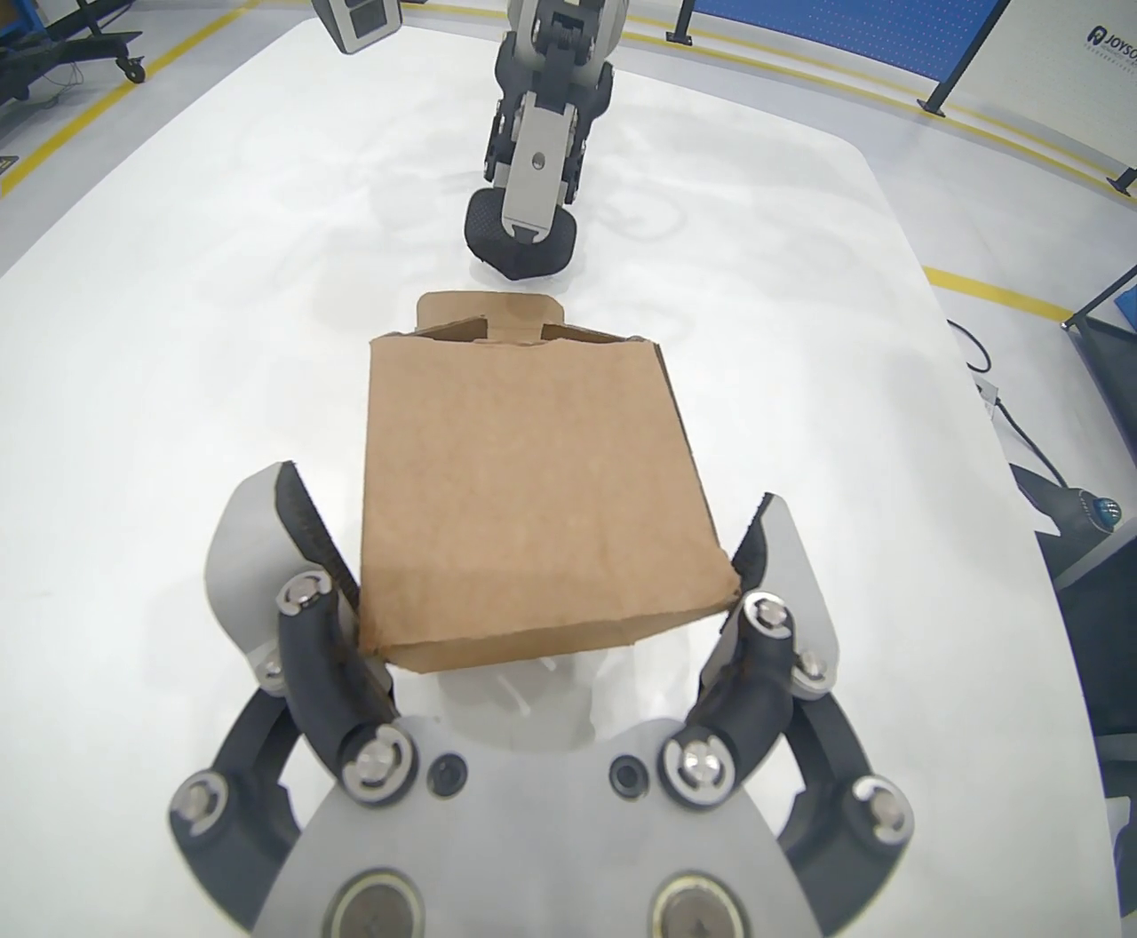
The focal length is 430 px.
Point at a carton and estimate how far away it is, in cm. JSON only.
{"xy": [520, 425], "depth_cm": 10.4}
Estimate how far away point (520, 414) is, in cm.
10.6
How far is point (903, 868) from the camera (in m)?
0.137
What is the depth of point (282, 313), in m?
0.211
